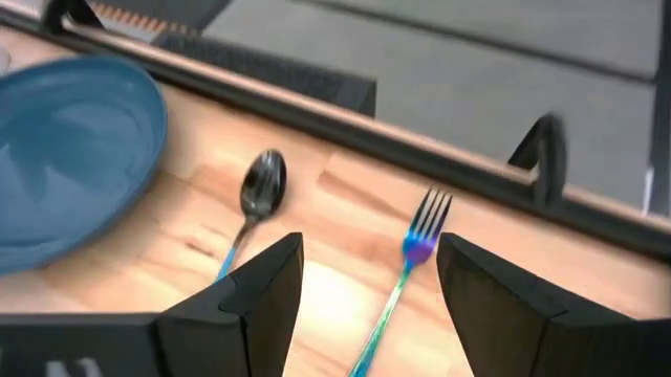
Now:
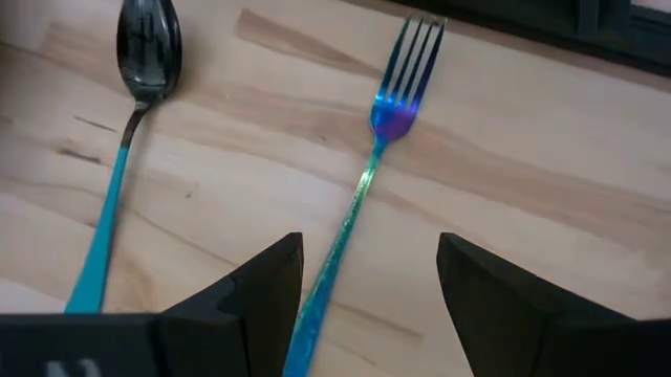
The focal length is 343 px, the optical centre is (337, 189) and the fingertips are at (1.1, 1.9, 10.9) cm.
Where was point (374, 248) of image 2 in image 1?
[402, 342]
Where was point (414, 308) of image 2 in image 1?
out of view
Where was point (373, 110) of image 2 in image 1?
[404, 243]
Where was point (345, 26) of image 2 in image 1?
[389, 188]
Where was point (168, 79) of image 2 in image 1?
[273, 207]
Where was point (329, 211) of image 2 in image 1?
[370, 310]
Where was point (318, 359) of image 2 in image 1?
out of view
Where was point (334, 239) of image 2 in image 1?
[373, 331]
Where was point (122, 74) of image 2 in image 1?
[240, 201]
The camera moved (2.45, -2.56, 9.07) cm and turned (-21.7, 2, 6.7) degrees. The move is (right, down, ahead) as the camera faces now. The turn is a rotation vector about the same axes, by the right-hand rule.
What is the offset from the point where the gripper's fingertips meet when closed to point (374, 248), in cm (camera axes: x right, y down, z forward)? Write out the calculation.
In image 1: (402, 342)
Lens distortion: small
Corrected for the turn = (402, 342) rotated by (21.7, -2, -6.7) degrees = (393, 196)
Shift in y = 196 - 248 = -52 px
Pixels from centre = 196 - 189 = 7 px
Depth = (focal length · move down - pixels from centre · move ahead) / shift = (343 · (-2.56) - 7 · 9.07) / (-52) = (-878.08 - 63.49) / (-52) = -941.57 / (-52) = 18.1 cm
Right of the camera = (x - centre x) · depth / focal length = (374 - 337) · 18.1 / 343 = 2.0 cm
Down from the camera = (y - centre y) · depth / focal length = (248 - 189) · 18.1 / 343 = 3.1 cm
Offset = (right, down, depth) - fingertips = (2.0, 3.1, 18.1) - (1.1, 1.9, 10.9) = (0.9, 1.2, 7.2) cm
Between the fingers? no
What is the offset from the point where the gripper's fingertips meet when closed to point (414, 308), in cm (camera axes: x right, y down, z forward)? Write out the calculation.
In image 1: out of view, so can't triangulate
Estimated depth ≈ 17.5 cm
Right of the camera = (x - centre x) · depth / focal length = (414 - 337) · 17.5 / 343 = 3.9 cm
Down from the camera = (y - centre y) · depth / focal length = (308 - 189) · 17.5 / 343 = 6.1 cm
Offset = (right, down, depth) - fingertips = (3.9, 6.1, 17.5) - (1.1, 1.9, 10.9) = (2.8, 4.2, 6.6) cm
Between the fingers? no
